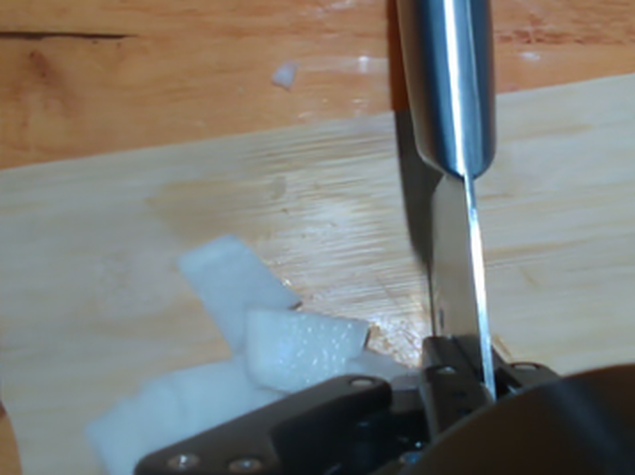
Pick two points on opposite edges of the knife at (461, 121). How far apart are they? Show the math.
Real size ≈ 1.7 cm
Edges: (416, 124), (494, 120)
Size in pixels = √((494 − 416)² + (124 − 120)²) = 78 px
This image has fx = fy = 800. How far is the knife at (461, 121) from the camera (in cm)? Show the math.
Distance = focal length × real size ÷ size in pixels = 800 × 1.7 ÷ 78 = 17.4 cm
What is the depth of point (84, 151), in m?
0.30
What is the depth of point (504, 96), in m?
0.28
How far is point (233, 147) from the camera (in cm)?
27.9
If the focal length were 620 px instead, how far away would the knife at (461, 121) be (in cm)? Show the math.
Distance = focal length × real size ÷ size in pixels = 620 × 1.7 ÷ 78 = 13.5 cm
